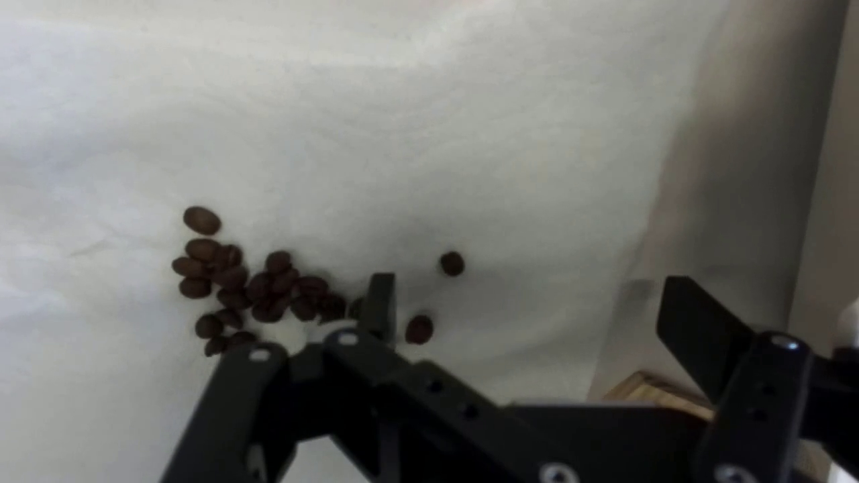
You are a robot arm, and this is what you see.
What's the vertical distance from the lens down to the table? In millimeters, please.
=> It's 142mm up.
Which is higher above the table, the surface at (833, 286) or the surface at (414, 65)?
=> The surface at (833, 286) is higher.
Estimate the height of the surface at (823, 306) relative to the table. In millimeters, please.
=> It's 42mm up.
